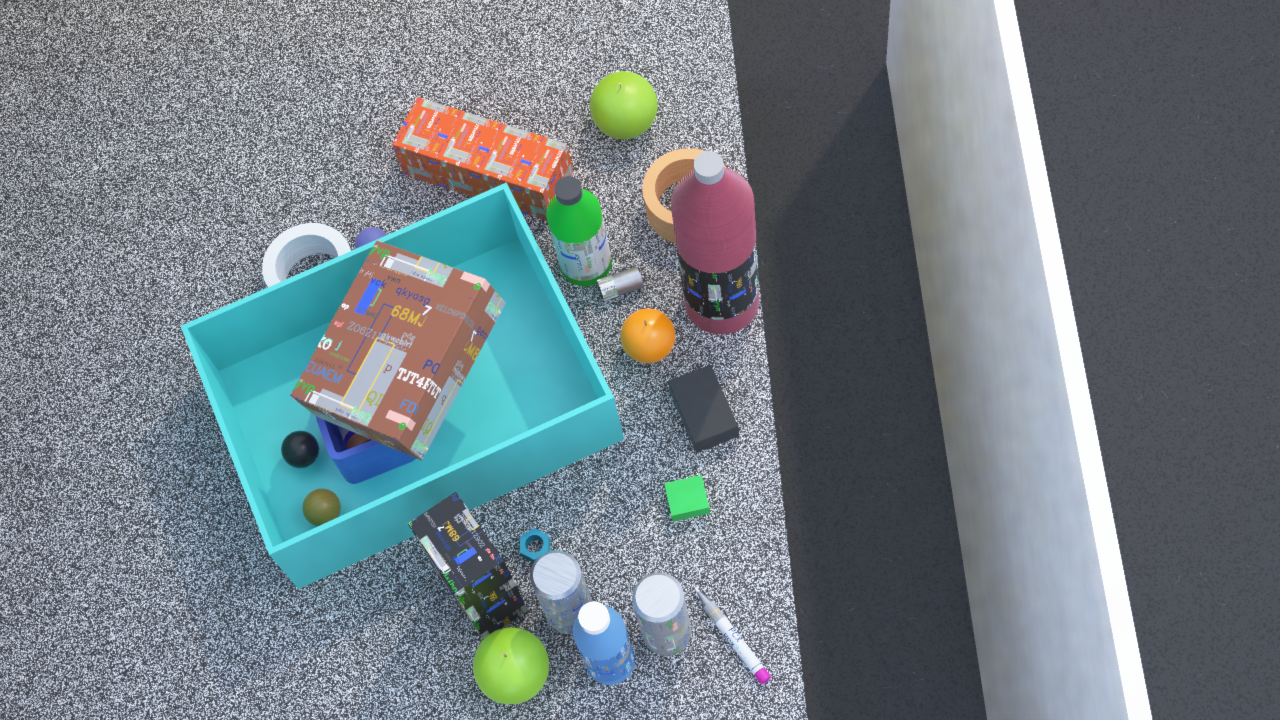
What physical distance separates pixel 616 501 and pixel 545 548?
0.321ft

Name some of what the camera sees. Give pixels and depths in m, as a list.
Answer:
- bottle (578, 233): 2.011 m

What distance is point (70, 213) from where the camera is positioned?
2229 millimetres

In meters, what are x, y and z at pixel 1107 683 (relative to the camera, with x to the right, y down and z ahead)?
(0.435, 0.301, 1.670)

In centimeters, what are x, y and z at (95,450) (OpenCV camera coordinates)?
(-63.4, 10.5, 208.9)

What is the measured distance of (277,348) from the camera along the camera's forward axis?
2122mm

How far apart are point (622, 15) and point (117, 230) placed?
685 millimetres

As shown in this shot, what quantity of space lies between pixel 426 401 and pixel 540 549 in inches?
8.74

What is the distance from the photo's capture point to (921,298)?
2.877m

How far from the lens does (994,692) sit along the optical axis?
247.8 cm

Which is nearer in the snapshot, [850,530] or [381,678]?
[381,678]

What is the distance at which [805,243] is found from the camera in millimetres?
2936

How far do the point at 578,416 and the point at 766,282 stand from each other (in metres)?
1.034

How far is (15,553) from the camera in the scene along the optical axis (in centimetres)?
204.4

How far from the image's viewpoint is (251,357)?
6.954ft

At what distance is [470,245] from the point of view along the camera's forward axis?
6.965 ft

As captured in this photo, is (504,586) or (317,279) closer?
(504,586)

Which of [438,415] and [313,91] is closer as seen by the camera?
[438,415]
